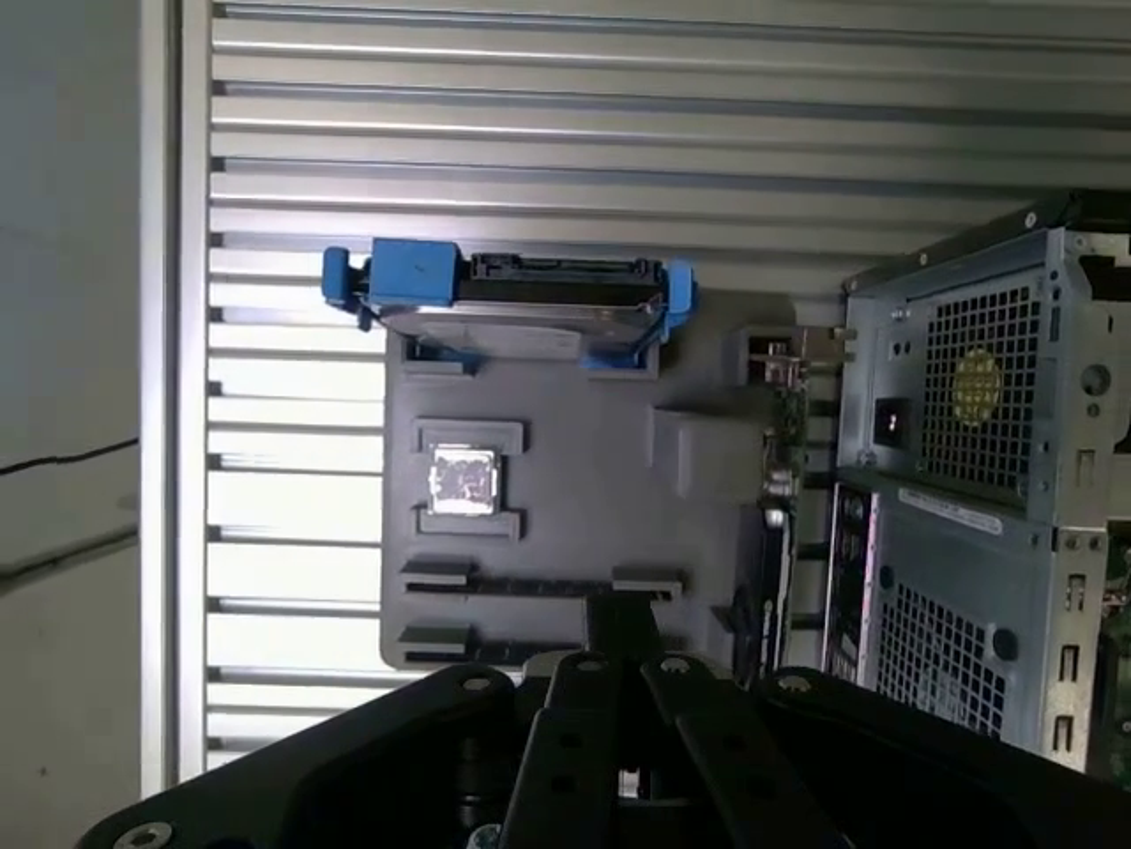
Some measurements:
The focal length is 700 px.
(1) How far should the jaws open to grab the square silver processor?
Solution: Approximately 36 mm.
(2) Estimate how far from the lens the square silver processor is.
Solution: Looks like 357 mm.
